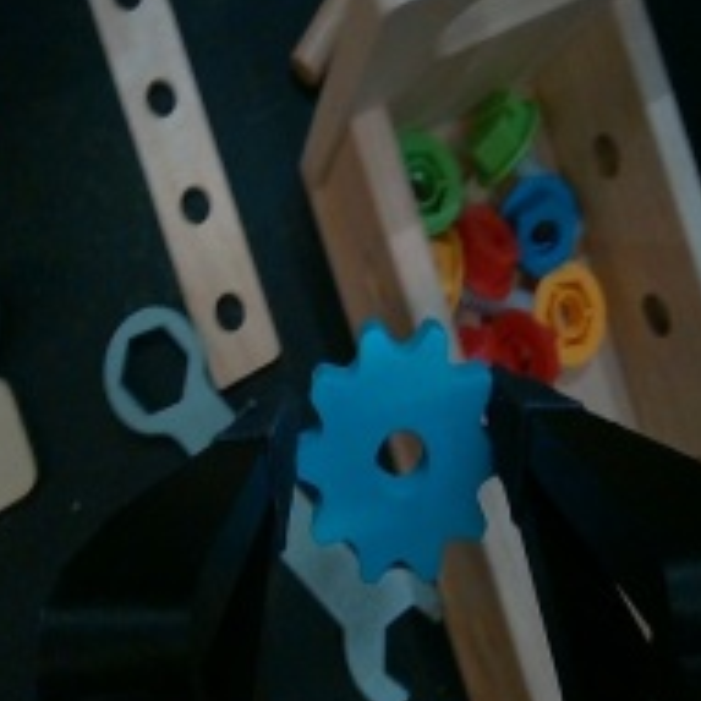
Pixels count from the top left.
> what is distance between the holed wooden strip located at (170,130) and the wrench located at (170,365)
70 mm
> Is the holed wooden strip located at (170,130) set back farther from the camera than pixel (504,611)?
Yes
> depth of the wrench located at (170,365)
230 mm
> depth of pixel (189,434)
224 mm
> Depth reading at pixel (541,343)?
225 mm
> how far away is pixel (53,409) from the camera in this shot
223 mm
